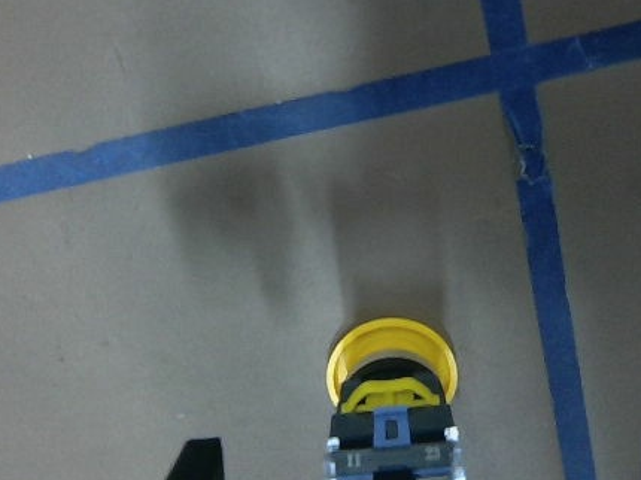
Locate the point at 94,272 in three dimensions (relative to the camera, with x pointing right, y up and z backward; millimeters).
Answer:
(-65, -9, -206)

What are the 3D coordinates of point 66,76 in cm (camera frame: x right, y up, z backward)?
(-6.7, 4.3, -18.6)

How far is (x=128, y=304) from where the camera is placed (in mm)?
209

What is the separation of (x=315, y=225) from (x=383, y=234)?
20 mm

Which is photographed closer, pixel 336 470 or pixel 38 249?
pixel 336 470

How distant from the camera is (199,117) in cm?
18.8

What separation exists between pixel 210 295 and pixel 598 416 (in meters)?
0.126

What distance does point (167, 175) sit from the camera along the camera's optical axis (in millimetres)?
194

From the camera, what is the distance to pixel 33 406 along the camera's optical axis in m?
0.223

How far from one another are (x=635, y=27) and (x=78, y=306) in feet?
0.572

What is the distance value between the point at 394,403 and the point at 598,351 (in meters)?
0.075

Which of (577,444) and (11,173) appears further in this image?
(577,444)

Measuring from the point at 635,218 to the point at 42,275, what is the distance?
0.171 m

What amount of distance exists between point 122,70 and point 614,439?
0.604ft

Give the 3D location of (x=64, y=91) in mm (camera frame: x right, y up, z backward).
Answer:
(-68, 40, -188)

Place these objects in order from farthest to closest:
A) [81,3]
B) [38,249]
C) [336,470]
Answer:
[38,249], [81,3], [336,470]

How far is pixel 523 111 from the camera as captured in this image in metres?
0.182

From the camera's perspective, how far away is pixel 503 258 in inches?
7.77

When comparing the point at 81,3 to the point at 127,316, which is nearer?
the point at 81,3

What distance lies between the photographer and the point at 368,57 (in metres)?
0.179

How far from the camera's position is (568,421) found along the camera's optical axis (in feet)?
0.707

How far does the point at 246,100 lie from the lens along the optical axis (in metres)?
0.185

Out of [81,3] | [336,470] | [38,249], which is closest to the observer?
[336,470]
